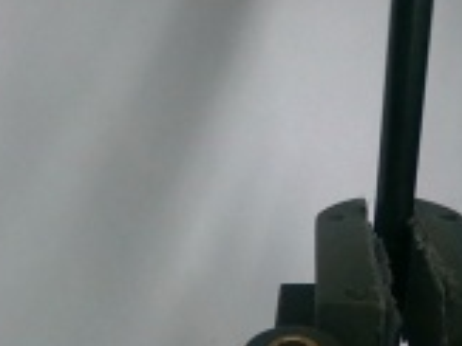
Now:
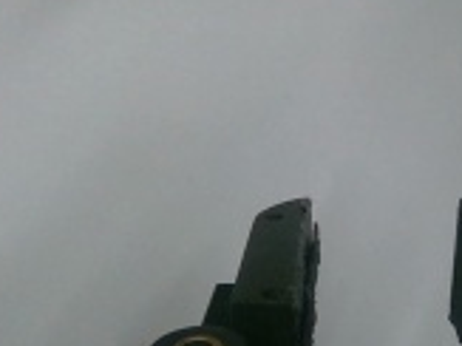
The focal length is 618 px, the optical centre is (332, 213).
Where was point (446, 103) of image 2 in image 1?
[244, 95]
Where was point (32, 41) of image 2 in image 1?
out of view
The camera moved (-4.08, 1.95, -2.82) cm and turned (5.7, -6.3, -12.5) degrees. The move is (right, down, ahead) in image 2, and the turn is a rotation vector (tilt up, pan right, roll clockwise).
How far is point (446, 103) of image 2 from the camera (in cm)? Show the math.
Match in image 1: (244, 95)
Lens distortion: small
Without the rotation = (244, 95) rotated by (-5.7, 6.3, 12.5) degrees = (333, 149)
Disparity in x = 333 - 446 = -113 px
Pixels from centre = 333 - 332 = 1 px
Depth = (focal length * move right - pixels from centre * move ahead) / disparity = (618 * (-4.08) - 1 * (-2.82)) / (-113) = (-2521.44 - (-2.82)) / (-113) = -2518.62 / (-113) = 22.3 cm
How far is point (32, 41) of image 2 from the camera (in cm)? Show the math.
Match in image 1: out of view, so can't triangulate
Depth by eye ≈ 21.3 cm
